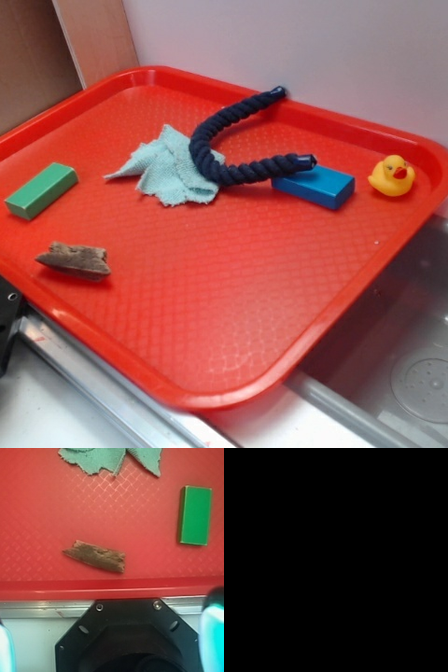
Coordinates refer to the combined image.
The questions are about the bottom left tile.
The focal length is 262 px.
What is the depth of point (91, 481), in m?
0.286
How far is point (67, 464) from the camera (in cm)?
28.6
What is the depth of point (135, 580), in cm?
27.8
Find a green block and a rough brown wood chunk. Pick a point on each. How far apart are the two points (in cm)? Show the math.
Green block: pixel (195, 514), depth ≈ 27.9 cm
Rough brown wood chunk: pixel (96, 556), depth ≈ 27.1 cm
Difference in the image plane ≈ 11.3 cm
Depth difference = 27.9 - 27.1 = 0.8 cm
Distance = √(difference in the image plane² + depth difference²) = √(11.3² + 0.8²) = 11.3 cm
